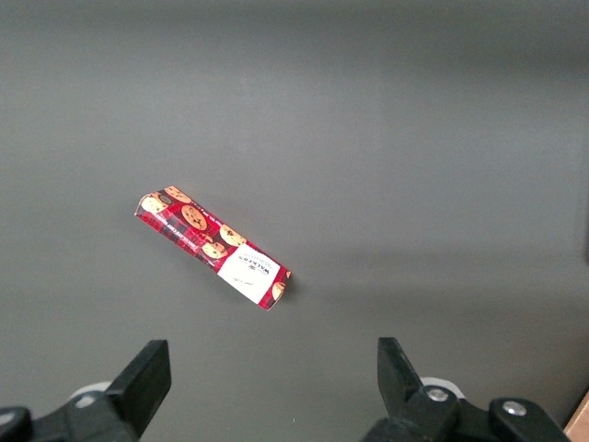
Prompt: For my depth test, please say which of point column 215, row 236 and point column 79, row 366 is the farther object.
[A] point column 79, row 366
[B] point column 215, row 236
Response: [A] point column 79, row 366

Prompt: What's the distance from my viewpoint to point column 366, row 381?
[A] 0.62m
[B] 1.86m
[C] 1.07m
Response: [A] 0.62m

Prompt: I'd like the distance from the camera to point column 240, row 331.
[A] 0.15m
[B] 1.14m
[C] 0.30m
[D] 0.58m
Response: [D] 0.58m

